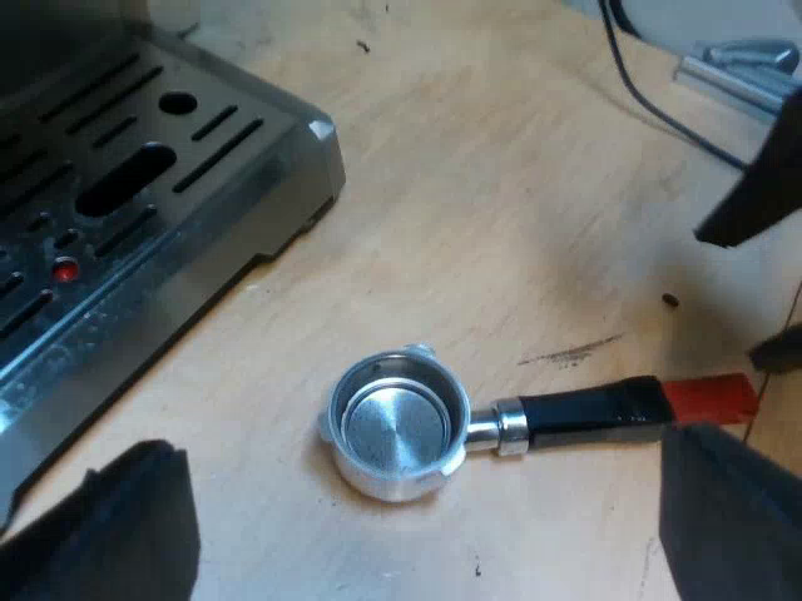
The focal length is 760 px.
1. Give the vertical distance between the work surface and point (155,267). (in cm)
5.2 cm
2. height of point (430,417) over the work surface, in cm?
2.4 cm
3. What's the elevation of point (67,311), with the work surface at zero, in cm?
5.6 cm
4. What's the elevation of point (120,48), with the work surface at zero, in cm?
5.6 cm
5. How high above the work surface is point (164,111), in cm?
4.9 cm
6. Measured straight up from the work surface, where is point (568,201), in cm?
0.0 cm
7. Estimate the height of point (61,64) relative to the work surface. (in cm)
5.9 cm
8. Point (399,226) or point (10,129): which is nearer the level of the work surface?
Point (399,226)
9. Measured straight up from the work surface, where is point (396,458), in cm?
1.7 cm
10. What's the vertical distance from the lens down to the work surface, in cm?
30.8 cm
